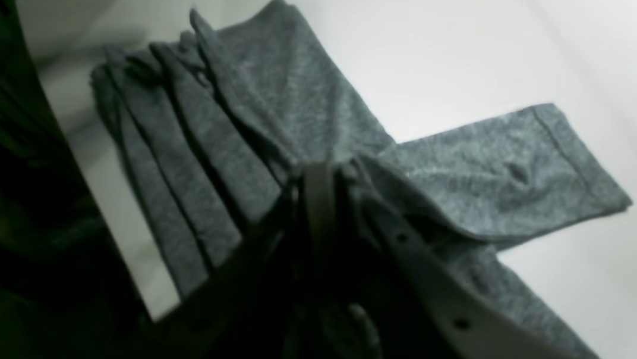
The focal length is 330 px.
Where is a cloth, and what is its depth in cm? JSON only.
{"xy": [230, 105], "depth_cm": 24.1}
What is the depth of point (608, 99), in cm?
28.0
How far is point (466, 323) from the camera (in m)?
0.06
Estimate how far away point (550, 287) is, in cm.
20.7
